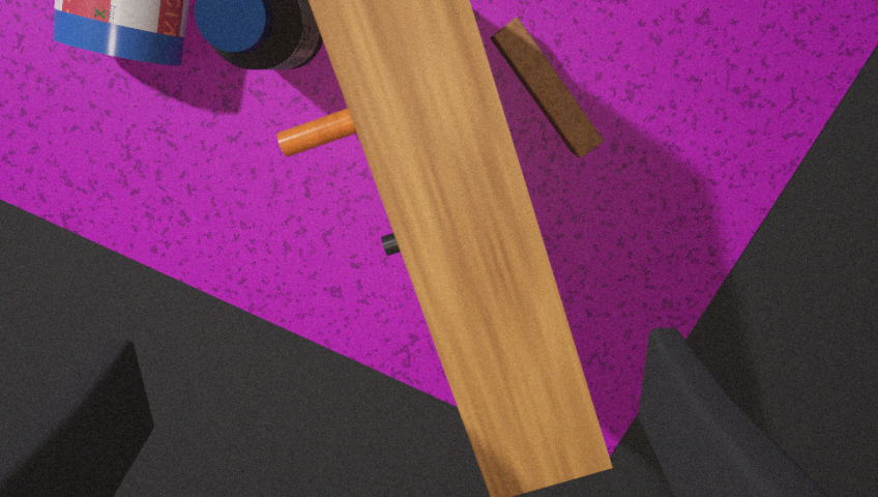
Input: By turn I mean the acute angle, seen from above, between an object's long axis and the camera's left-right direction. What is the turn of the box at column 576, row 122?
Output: 52 deg
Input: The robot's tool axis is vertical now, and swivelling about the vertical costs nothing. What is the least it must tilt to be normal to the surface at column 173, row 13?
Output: 73 deg
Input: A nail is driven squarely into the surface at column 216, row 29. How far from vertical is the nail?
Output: 0 deg
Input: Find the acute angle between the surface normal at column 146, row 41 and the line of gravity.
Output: 47 deg
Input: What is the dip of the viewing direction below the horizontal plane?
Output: 75 deg
